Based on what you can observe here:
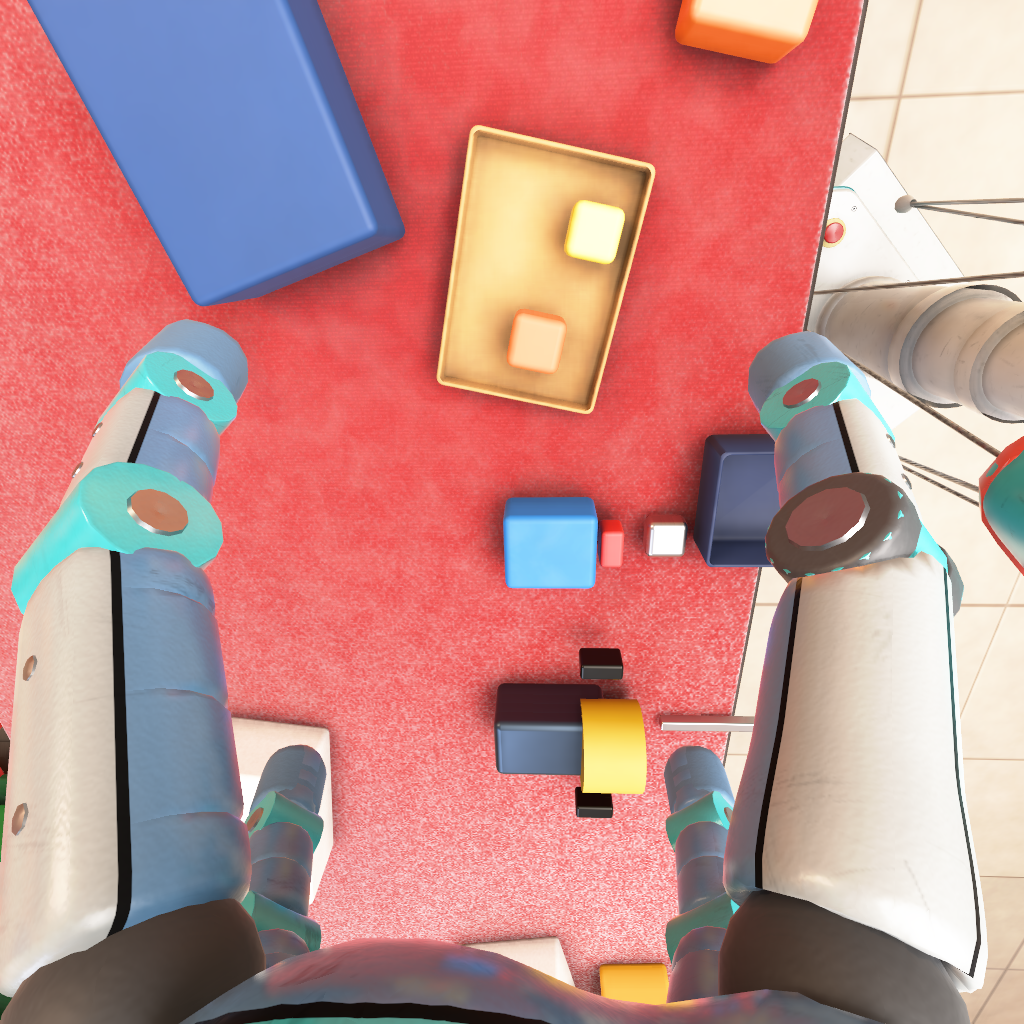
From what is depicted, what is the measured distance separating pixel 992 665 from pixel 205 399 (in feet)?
7.30

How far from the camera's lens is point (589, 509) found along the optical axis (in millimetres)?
596

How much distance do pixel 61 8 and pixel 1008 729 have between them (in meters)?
2.56

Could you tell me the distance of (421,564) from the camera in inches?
26.84

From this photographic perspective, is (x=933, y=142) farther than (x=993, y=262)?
No

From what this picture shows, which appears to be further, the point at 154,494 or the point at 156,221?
the point at 156,221

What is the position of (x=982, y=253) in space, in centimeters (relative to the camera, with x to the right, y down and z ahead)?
(102.1, -56.1, 121.5)

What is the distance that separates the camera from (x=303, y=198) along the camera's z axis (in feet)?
1.38

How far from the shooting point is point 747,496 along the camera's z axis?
24.37 inches

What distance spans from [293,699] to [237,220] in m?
0.61

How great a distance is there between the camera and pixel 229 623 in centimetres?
73.4

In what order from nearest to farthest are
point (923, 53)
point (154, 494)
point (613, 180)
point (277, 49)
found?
point (154, 494) < point (277, 49) < point (613, 180) < point (923, 53)

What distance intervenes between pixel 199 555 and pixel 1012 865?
300.5 centimetres

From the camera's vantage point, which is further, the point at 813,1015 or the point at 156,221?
the point at 156,221

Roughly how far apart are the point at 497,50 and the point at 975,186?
48.59 inches

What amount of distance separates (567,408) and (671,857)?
2.489 feet

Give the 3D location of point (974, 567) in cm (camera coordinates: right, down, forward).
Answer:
(127.0, 15.2, 153.7)

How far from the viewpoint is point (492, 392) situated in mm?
558

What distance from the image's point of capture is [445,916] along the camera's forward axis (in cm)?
98.7

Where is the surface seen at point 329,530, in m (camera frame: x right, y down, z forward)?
(-0.218, 0.022, 0.668)

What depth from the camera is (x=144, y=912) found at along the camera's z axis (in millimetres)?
38

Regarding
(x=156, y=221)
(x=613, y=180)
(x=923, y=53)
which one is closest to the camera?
(x=156, y=221)

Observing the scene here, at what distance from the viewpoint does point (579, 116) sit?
0.48 m
